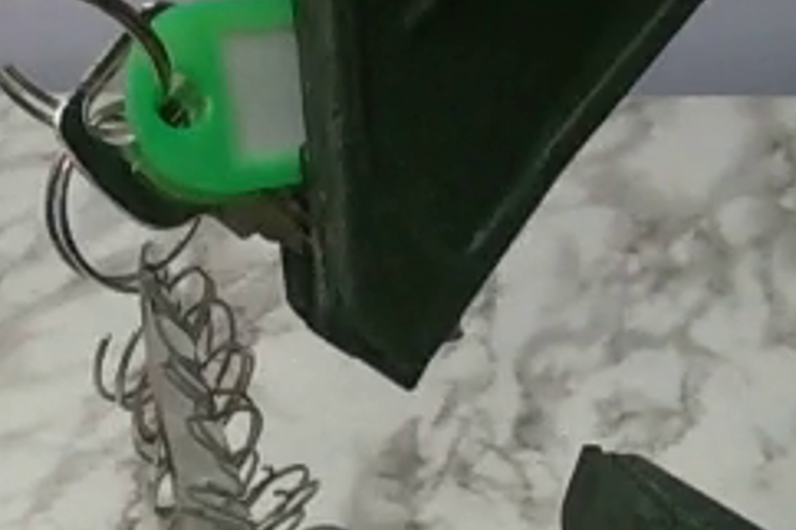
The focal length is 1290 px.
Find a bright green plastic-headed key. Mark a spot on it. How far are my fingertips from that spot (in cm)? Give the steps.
Where the fingertips would meet: pixel (199, 486), depth ~ 14.9 cm
Bright green plastic-headed key: pixel (222, 126), depth ~ 14.4 cm
Forward = object depth - fingertip depth = 14.4 - 14.9 = -0.5 cm
Right of the fingertips ~ 0.3 cm
Down from the fingertips ~ -4.1 cm
Straight-line distance = sqrt(forward**2 + right**2 + down**2) = sqrt((-0.5)**2 + 0.3**2 + (-4.1)**2) = 4.1 cm
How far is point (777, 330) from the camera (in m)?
0.57
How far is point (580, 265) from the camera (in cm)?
63.7
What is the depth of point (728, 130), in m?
0.71
